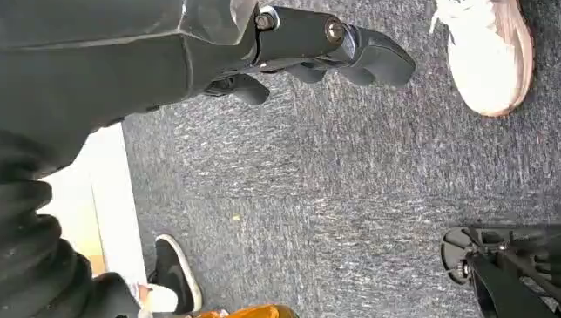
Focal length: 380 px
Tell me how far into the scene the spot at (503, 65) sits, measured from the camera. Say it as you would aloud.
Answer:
three hundred seventy-four millimetres
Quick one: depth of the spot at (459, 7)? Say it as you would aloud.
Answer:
three hundred sixty millimetres
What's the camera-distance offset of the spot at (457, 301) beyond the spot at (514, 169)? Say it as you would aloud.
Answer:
sixty-eight millimetres
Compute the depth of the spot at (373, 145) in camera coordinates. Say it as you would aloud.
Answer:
five hundred twenty-seven millimetres
